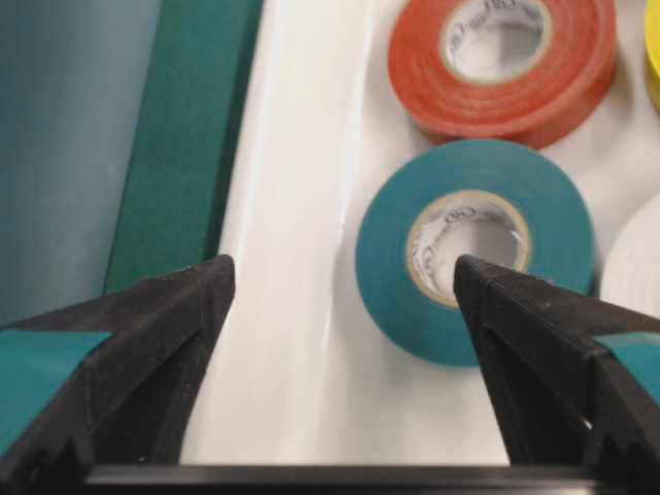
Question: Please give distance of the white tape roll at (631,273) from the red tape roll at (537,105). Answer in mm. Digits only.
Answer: 60

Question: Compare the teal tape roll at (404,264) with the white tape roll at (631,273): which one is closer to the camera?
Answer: white tape roll

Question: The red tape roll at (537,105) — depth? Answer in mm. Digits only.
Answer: 201

